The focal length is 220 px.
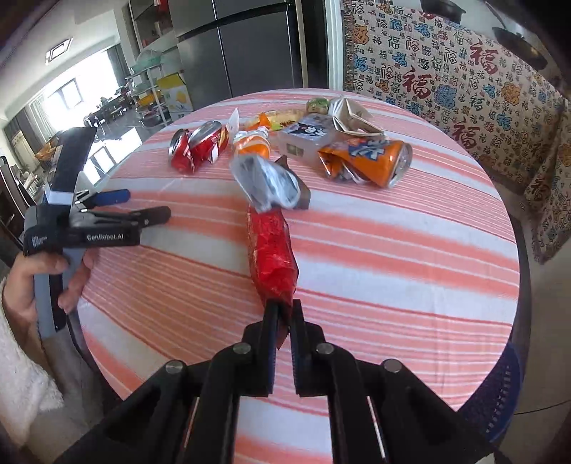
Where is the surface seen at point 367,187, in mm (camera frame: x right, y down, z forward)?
(95, -65, 228)

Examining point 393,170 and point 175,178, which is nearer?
point 393,170

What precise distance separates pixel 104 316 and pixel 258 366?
7.60 inches

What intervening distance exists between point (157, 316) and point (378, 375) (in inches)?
6.67

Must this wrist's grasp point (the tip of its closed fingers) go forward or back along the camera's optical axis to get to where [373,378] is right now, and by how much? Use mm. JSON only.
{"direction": "back", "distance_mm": 65}

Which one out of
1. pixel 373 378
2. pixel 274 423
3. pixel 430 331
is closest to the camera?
pixel 373 378

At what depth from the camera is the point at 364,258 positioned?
0.177 metres

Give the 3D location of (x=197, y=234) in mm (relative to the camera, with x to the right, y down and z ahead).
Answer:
(-82, -11, 202)

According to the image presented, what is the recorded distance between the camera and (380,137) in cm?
19.6

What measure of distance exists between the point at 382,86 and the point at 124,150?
310.3cm

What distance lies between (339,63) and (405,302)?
93.1 centimetres

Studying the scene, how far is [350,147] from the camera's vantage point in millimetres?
200

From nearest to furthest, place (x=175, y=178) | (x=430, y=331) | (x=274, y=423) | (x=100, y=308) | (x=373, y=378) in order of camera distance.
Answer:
(x=373, y=378) < (x=274, y=423) < (x=430, y=331) < (x=100, y=308) < (x=175, y=178)

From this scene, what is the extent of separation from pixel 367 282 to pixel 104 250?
0.290 metres

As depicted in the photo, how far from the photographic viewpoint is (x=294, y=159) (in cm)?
25.6

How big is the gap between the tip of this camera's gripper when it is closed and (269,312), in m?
0.028

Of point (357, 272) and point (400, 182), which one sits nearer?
point (357, 272)

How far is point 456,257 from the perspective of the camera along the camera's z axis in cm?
16.8

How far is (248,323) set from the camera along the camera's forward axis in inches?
6.05

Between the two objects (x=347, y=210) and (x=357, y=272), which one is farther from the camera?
(x=347, y=210)

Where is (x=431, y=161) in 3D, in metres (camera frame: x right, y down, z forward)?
(0.227, -0.130, 0.262)

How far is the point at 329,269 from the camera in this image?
17.5 cm

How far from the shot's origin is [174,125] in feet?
1.261

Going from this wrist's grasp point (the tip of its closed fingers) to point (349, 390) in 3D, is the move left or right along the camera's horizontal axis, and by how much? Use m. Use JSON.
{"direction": "right", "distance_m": 0.019}

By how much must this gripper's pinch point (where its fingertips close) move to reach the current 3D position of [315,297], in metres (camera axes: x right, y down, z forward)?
(0.024, 0.002, 0.033)

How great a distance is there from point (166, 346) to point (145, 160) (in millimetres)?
309

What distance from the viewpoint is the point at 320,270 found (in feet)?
0.575
